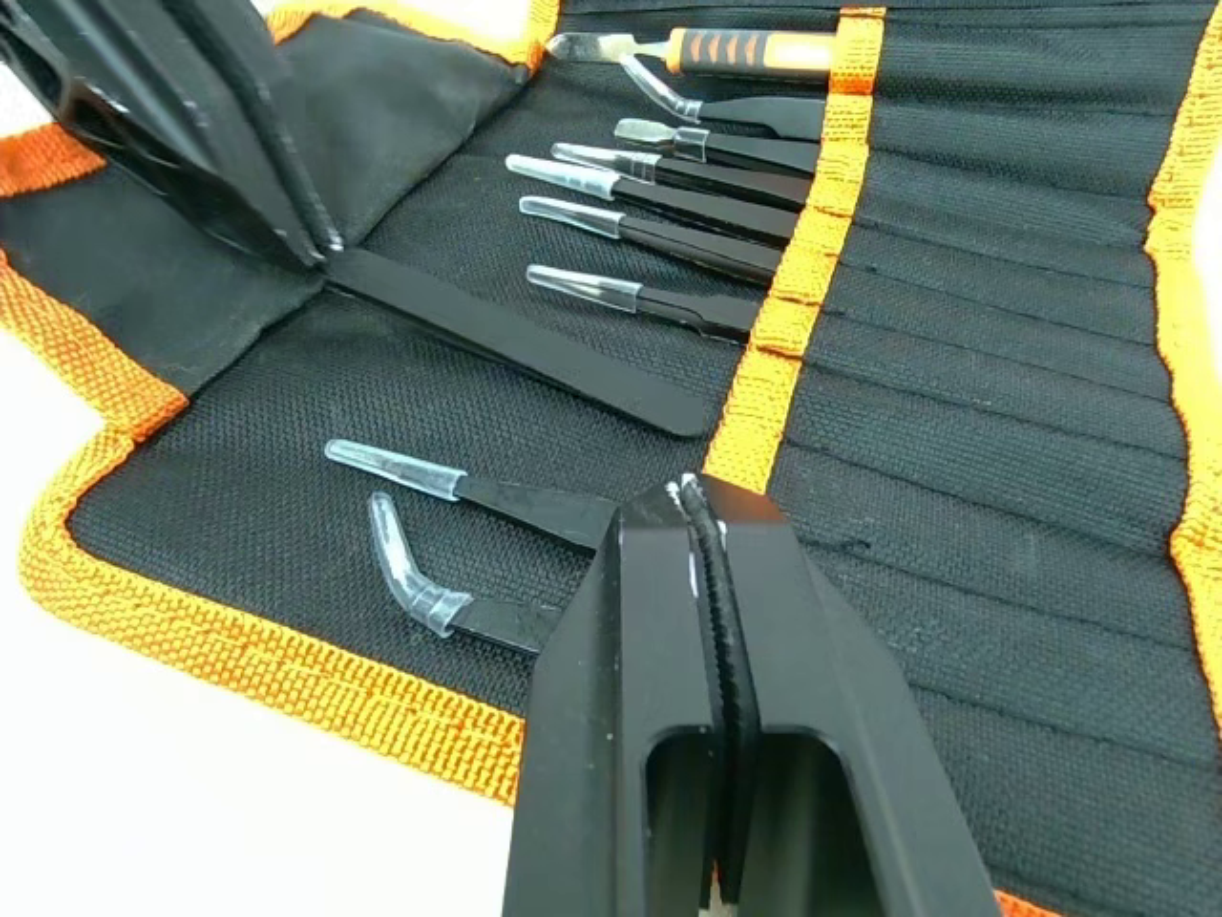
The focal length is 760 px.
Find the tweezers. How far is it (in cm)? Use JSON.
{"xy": [753, 262], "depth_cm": 14.7}
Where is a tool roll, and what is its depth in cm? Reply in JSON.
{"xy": [969, 392], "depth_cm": 12.6}
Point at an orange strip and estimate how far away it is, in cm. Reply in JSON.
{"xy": [1177, 190], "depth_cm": 14.9}
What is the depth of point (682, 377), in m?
0.133
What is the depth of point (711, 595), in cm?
7.0
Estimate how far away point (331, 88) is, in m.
0.163
